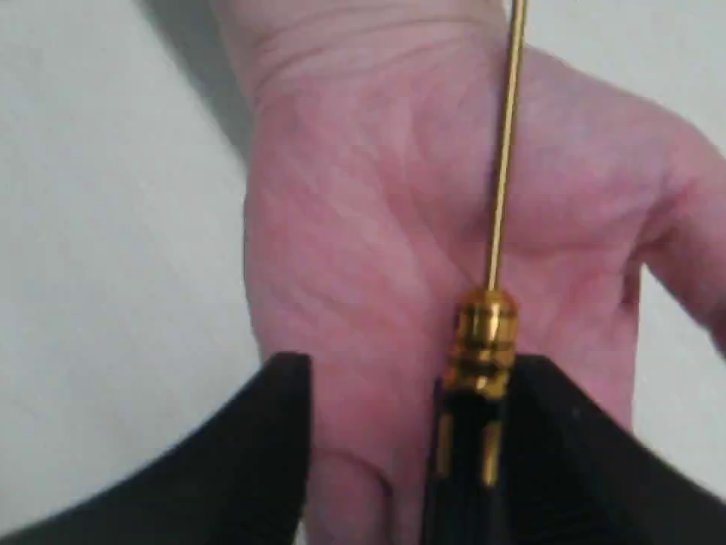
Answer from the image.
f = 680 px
[INFO] nearer item, the spot at <58, 425> vs the palm at pixel <367, 188>: the palm at pixel <367, 188>
[INFO] the screwdriver at pixel <485, 333> depth from viewpoint: 11.2 centimetres
[INFO] more distant: the spot at <506, 254> or the spot at <88, 295>: the spot at <88, 295>
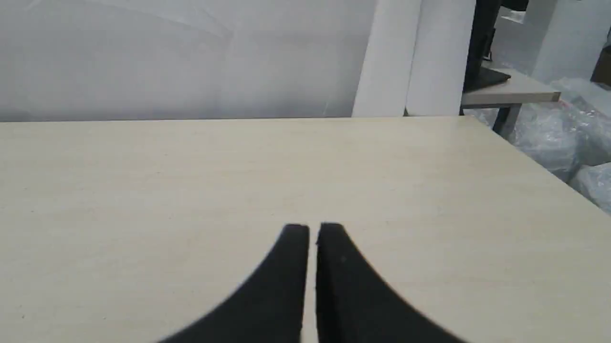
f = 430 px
[INFO] nearer item, the black stand at pixel <481, 48> vs the spot at <531, 222>: the spot at <531, 222>
[INFO] the small side table at pixel <510, 90> depth from viewpoint: 105.2 centimetres
[INFO] more distant: the spot at <558, 156> or the spot at <476, 95>: the spot at <558, 156>
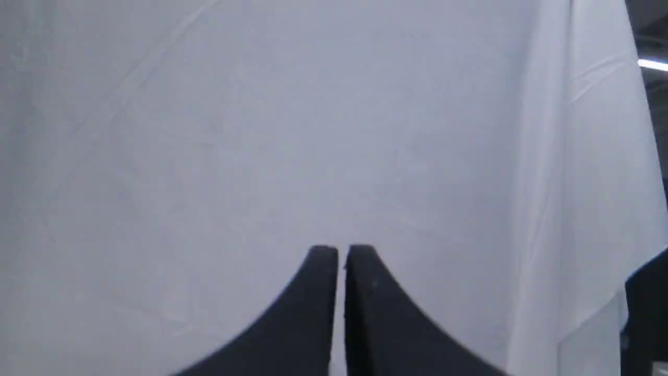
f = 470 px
[INFO] the spot at <80, 304> depth from viewpoint: 62.0 centimetres
